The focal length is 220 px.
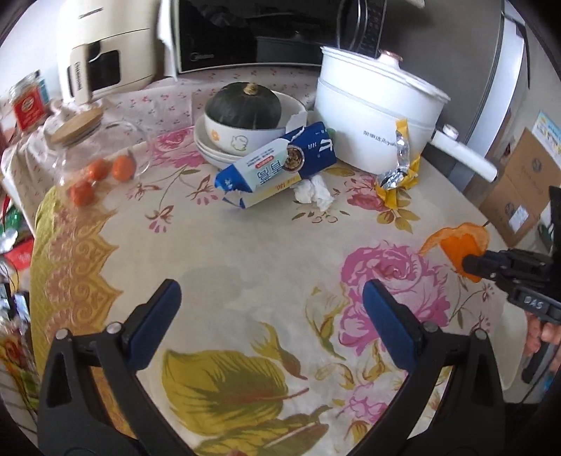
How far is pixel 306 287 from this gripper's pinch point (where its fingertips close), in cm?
8.4

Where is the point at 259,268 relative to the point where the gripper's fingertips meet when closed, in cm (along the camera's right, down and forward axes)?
(-1.1, 1.3, 7.9)

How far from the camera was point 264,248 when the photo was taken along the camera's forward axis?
0.739 feet

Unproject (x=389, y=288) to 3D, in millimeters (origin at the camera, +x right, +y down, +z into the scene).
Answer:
(127, 74, 199)

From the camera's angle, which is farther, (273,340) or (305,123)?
(305,123)

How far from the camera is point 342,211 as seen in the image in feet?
0.878

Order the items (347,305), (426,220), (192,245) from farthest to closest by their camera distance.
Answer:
(426,220) > (192,245) > (347,305)

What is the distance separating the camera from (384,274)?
211 millimetres

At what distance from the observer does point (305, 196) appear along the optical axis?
253mm

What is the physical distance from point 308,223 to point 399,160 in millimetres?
169

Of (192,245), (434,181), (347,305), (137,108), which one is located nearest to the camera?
(347,305)

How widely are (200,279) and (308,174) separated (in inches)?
6.38

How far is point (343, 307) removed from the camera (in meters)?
0.188

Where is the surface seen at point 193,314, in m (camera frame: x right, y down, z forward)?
(-0.071, 0.085, 0.172)

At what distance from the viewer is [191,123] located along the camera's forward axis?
0.376 m

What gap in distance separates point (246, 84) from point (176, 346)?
0.316 m

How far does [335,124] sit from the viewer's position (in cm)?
29.1

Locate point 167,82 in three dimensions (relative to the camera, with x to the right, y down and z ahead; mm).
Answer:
(-196, -261, 311)

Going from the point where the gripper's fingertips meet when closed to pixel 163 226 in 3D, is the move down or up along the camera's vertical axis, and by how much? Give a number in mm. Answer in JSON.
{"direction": "up", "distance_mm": 27}

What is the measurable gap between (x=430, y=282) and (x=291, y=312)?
180mm

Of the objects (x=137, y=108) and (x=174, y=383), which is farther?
(x=137, y=108)

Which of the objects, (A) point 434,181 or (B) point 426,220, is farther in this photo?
(A) point 434,181

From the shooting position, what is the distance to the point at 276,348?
16.1 cm

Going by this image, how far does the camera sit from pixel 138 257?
7.93 inches

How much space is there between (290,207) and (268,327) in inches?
5.74

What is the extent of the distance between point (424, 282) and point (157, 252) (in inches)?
12.25

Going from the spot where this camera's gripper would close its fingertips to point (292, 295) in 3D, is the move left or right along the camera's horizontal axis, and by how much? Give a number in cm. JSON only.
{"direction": "right", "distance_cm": 2.0}
